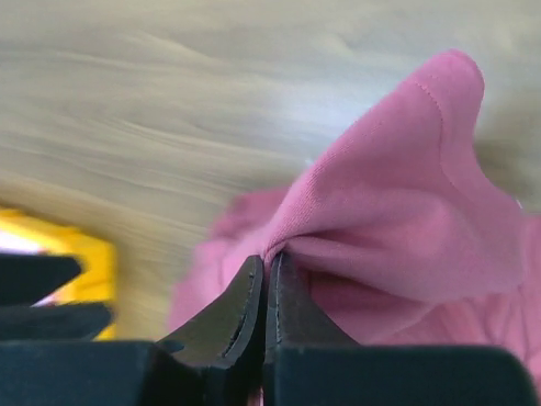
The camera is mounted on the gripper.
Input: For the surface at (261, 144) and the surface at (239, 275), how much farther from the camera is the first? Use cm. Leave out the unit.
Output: 23.2
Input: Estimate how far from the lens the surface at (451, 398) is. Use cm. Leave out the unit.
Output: 3.0
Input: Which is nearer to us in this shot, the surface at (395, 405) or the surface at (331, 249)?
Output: surface at (395, 405)
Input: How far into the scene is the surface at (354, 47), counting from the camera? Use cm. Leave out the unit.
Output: 29.7
